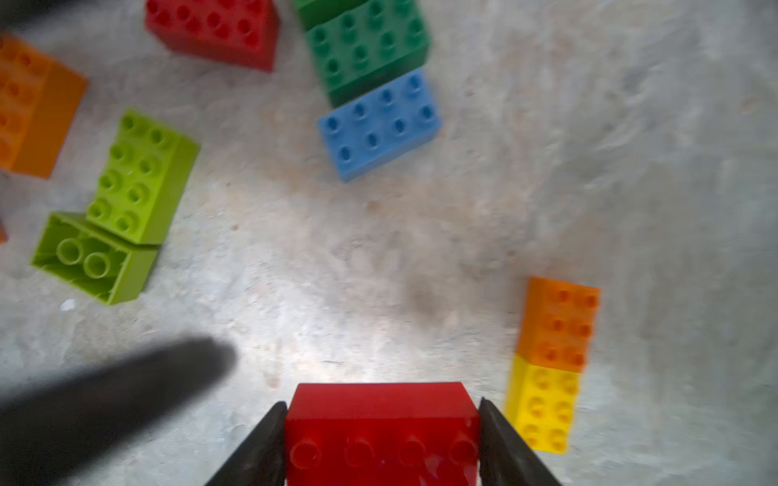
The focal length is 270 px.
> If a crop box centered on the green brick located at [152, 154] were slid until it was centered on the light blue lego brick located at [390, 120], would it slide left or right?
right
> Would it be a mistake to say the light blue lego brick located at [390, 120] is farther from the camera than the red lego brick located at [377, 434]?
no
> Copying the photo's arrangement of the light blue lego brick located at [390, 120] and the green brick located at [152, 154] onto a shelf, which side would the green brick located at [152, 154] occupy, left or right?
left
